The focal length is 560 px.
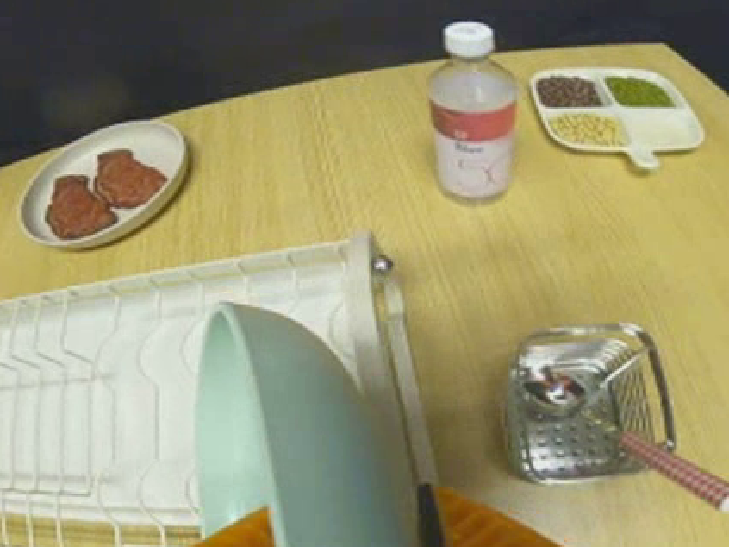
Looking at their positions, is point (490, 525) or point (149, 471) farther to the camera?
point (149, 471)

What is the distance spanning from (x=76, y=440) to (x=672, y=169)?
0.568 m

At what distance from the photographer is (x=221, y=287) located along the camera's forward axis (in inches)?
17.25

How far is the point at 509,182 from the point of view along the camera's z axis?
0.442 meters

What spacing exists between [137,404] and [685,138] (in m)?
0.537

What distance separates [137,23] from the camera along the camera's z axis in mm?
511

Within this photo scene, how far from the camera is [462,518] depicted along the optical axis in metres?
0.117

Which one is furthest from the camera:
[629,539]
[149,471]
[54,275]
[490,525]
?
[54,275]

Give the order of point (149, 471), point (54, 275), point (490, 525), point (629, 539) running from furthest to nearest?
1. point (54, 275)
2. point (149, 471)
3. point (629, 539)
4. point (490, 525)

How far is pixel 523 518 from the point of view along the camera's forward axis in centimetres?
31.8

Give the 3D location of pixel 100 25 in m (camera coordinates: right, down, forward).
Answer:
(-0.278, -0.308, 0.503)

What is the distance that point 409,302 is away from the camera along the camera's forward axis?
0.418 meters

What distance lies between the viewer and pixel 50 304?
0.453 metres

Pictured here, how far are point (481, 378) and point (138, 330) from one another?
0.884ft

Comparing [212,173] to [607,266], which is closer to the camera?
[607,266]

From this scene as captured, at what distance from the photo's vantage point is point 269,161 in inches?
20.56

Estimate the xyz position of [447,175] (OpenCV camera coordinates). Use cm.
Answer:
(6.4, -8.8, 42.9)

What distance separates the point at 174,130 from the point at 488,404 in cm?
41.4

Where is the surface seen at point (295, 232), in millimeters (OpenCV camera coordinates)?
(-58, -40, 470)

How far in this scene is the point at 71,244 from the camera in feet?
1.573

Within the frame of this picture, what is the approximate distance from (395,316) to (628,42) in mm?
489

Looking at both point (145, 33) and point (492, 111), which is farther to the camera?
point (145, 33)

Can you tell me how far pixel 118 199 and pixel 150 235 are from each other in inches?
2.45
